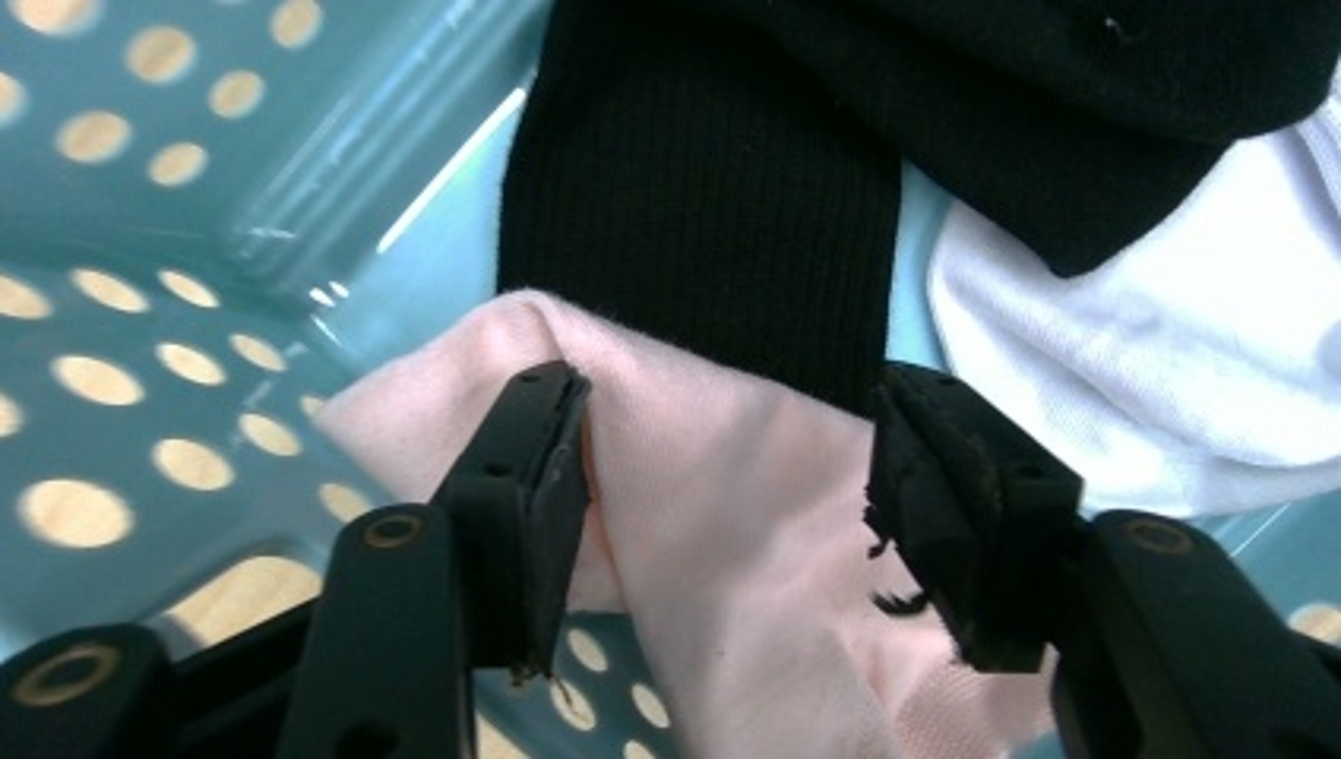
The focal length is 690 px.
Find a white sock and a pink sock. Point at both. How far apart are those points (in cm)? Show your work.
White sock: at (1108, 346), depth ≈ 12.3 cm
Pink sock: at (744, 536), depth ≈ 10.8 cm
Gap across the image ≈ 7.4 cm
Depth gap = 12.3 - 10.8 = 1.5 cm
Straight-line distance = √(gap across the image² + depth gap²) = √(7.4² + 1.5²) = 7.6 cm
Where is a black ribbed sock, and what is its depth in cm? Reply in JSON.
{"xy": [713, 238], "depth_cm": 12.7}
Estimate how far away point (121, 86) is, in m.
0.093
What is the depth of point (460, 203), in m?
0.131
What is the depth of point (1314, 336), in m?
0.128
